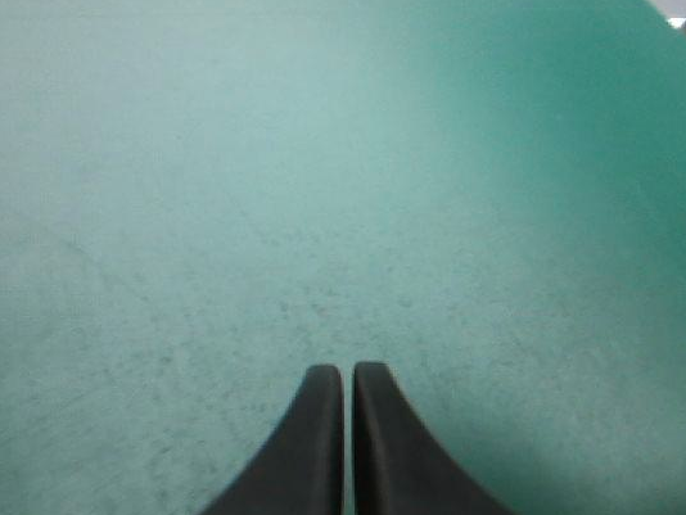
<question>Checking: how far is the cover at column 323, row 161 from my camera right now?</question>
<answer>around 42.4 cm</answer>
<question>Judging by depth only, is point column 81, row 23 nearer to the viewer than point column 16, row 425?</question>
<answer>no</answer>
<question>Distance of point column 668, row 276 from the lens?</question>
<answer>around 46.9 cm</answer>
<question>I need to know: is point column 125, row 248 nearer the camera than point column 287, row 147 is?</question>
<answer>yes</answer>
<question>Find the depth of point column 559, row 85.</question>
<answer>around 57.9 cm</answer>
